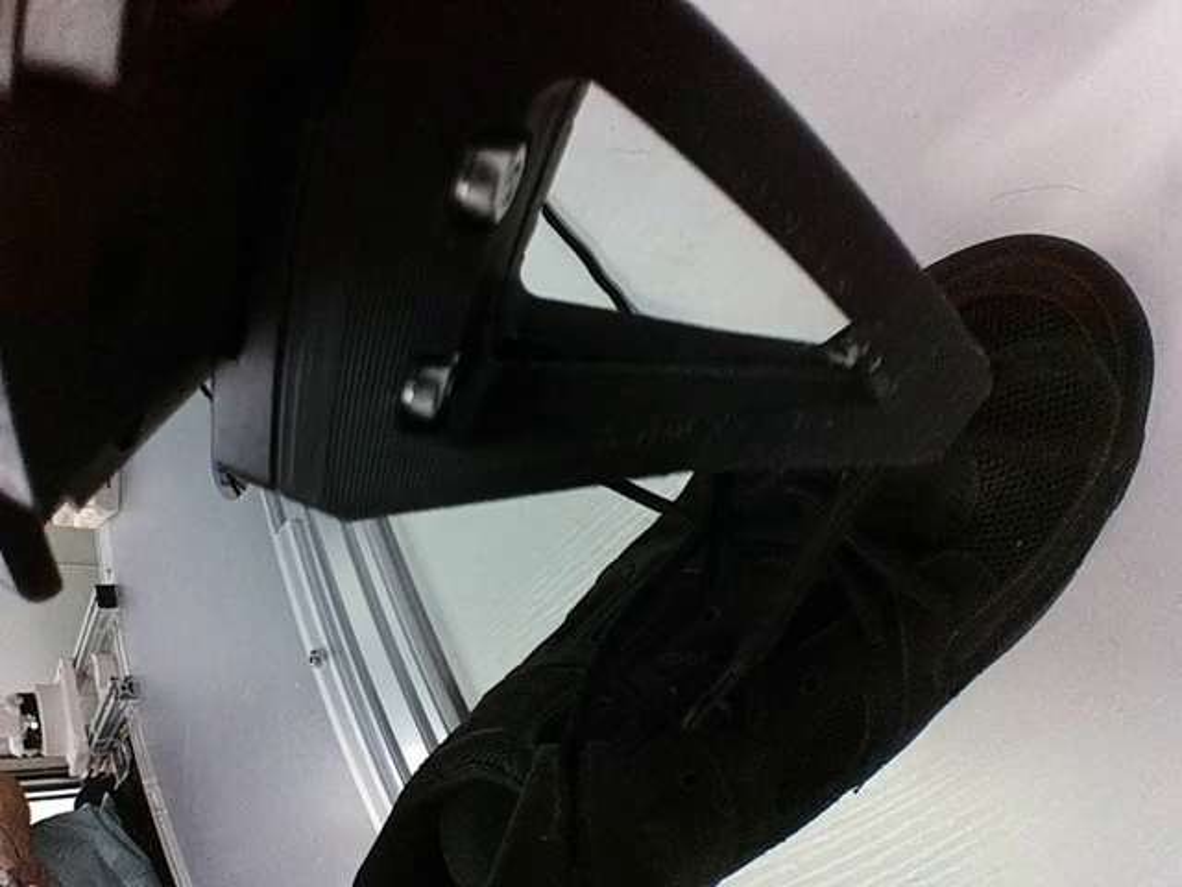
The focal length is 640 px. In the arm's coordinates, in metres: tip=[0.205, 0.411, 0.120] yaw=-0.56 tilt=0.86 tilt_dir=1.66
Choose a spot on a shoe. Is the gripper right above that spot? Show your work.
Shoe: pixel (798, 618)
Going straight down, the gripper lands at: (670, 725)
Error right in the image ≈ 0.023 m
Error up in the image ≈ 0.020 m
Image right, in the arm's axes = (cos(yaw), sin(yaw)) = (cos(-0.56), sin(-0.56)) = (0.847, -0.531)
Image up, in the arm's axes = (-sin(yaw), cos(yaw)) = (0.531, 0.847)
Move = error right × image right + error up × image up = 0.023 × (0.847, -0.531) + 0.020 × (0.531, 0.847) = (0.030, 0.005) m
New position = tip + move = (0.205, 0.411) + (0.030, 0.005) = (0.235, 0.416) m
Distance to move = √(0.030² + 0.005²) = 0.030 m
Lined up (within 0.02 m)? 0.030 ≥ 0.02, so no
